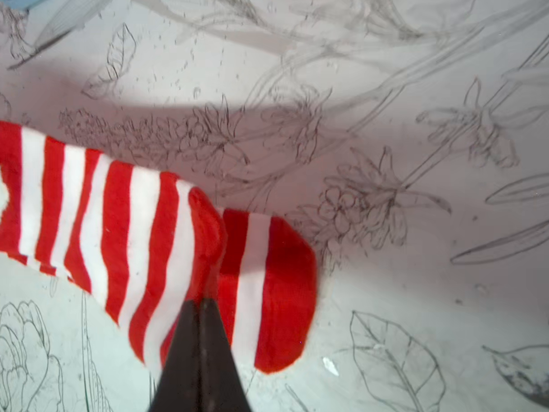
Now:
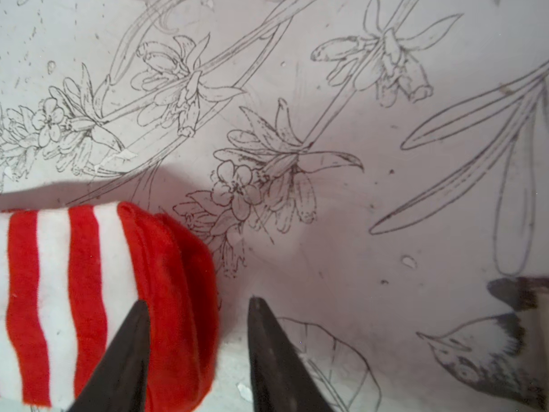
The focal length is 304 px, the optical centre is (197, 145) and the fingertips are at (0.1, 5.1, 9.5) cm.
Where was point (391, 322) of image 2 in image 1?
[460, 334]
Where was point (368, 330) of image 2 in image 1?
[440, 336]
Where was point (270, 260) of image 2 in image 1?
[362, 268]
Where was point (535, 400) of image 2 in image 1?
out of view
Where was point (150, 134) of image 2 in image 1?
[272, 156]
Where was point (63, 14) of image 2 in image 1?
[211, 55]
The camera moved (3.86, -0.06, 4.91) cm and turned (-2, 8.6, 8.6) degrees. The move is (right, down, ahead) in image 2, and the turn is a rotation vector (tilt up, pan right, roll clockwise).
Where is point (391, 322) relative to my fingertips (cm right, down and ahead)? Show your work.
Same point in image 1: (460, 334)
Lens distortion: small, but non-square pixels can throw off triangulation
Depth ≈ 10.3 cm
Right of the camera ≈ 6.6 cm
Down from the camera ≈ 5.6 cm
Offset = (right, down, depth) - fingertips = (6.6, 5.6, 10.3) - (0.1, 5.1, 9.5) = (6.5, 0.5, 0.8) cm
Between the fingers? no
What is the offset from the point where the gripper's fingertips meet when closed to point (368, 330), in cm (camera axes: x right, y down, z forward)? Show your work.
Same point in image 1: (440, 336)
Lens distortion: small
Corrected for the turn = (440, 336) rotated by (2, -8.6, -8.6) degrees = (391, 273)
Parallax in y = 273 - 330 = -57 px
Pixels from centre = 273 - 145 = 128 px
Depth = (focal length × move down - pixels from centre × move ahead) / parallax = (304 × (-0.06) - 128 × 4.91) / (-57) = (-18.24 - 628.48) / (-57) = -646.72 / (-57) = 11.3 cm
Right of the camera ≈ 6.4 cm
Down from the camera ≈ 6.4 cm
Offset = (right, down, depth) - fingertips = (6.4, 6.4, 11.3) - (0.1, 5.1, 9.5) = (6.3, 1.3, 1.8) cm
Between the fingers? no
